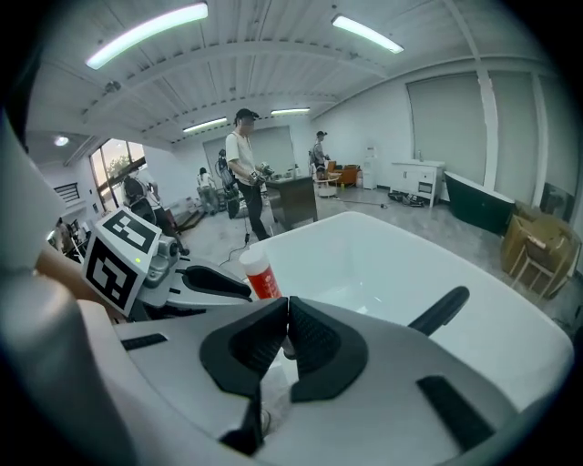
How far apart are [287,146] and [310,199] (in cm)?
394.5

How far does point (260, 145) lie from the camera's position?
14.354 ft

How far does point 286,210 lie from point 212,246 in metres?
1.50

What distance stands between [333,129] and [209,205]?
5.25 m

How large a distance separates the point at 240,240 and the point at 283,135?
428.8 cm

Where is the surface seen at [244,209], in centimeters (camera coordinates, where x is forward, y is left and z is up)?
(324.8, 112.0, 52.4)

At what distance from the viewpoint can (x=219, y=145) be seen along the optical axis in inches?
161.04

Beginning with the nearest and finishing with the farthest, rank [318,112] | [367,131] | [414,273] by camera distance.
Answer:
1. [414,273]
2. [367,131]
3. [318,112]

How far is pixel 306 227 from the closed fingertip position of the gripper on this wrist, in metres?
0.76

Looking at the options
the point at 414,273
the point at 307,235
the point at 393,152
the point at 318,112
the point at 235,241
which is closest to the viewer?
the point at 414,273

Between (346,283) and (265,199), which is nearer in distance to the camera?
(346,283)

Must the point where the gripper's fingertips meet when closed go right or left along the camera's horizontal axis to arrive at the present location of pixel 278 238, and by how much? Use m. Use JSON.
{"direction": "left", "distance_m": 0.064}

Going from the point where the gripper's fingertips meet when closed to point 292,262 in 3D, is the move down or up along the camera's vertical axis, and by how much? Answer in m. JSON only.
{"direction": "down", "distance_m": 0.139}

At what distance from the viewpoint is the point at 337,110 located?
349.7cm

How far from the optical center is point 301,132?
451.4 cm

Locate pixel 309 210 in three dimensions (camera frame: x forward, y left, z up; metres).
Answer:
(1.833, -0.253, 0.277)

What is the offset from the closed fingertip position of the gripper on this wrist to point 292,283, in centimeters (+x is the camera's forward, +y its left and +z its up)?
(73.5, -2.2, -27.9)

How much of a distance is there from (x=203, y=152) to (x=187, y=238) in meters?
3.33

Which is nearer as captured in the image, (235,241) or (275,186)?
(275,186)

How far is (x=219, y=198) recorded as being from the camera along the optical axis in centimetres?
498.8

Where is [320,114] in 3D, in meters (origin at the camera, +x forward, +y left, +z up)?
(4.143, -1.100, 4.341)

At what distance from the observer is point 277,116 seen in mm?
4094

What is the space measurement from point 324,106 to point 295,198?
431.0 centimetres

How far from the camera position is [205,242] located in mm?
2417

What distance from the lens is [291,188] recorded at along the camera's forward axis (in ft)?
5.41

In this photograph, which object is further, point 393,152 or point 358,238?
point 393,152

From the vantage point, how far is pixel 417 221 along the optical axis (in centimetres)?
165.2
